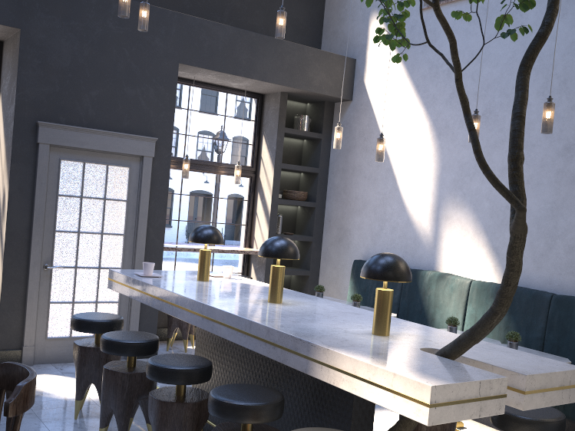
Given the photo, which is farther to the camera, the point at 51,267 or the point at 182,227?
the point at 182,227

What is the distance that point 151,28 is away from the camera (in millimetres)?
6782

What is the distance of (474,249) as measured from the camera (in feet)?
21.2

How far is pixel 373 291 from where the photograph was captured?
7343mm

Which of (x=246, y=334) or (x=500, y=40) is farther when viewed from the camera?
(x=500, y=40)

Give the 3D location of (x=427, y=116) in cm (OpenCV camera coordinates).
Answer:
(147, -104, 712)

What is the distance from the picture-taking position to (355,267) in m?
7.67

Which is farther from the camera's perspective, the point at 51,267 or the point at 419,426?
the point at 51,267

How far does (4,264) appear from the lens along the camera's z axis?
20.2 feet

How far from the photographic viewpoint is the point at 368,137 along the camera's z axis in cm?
791

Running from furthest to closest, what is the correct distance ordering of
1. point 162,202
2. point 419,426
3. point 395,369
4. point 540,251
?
point 162,202 → point 540,251 → point 419,426 → point 395,369

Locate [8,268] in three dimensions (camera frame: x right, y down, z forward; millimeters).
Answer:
(-2487, 471, 6182)

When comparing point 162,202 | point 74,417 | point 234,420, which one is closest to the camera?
point 234,420

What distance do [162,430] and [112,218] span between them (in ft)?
10.9

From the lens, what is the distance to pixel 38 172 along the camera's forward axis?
6.23 m

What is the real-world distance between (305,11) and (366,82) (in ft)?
4.57

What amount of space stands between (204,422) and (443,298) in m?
3.33

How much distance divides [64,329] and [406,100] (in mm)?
4221

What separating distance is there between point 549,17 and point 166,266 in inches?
225

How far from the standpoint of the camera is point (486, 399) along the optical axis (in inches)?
103

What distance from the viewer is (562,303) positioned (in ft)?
17.9

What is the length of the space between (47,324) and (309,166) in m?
3.71

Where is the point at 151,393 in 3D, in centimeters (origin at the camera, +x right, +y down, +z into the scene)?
(-77, 100, 386)
